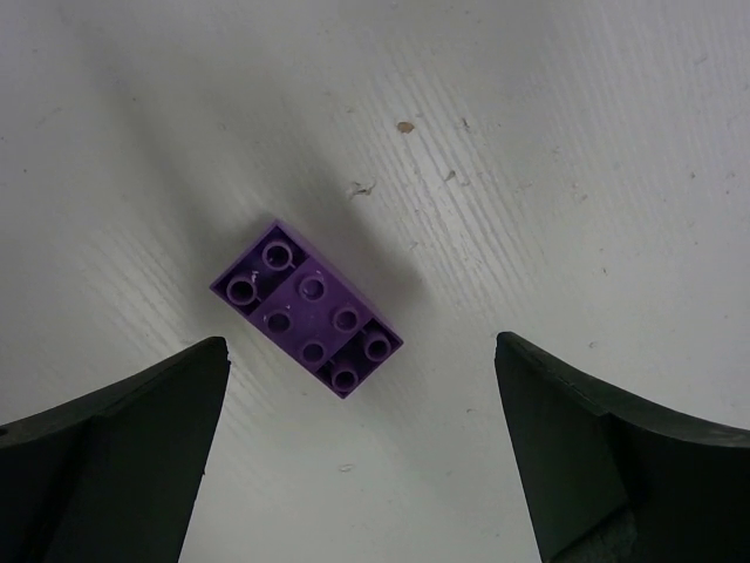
The fingertips would come level with the purple two-by-four brick @ (283, 286) after a forward move of 1.5 cm.
From the hand's current position, the purple two-by-four brick @ (283, 286) is to the left.
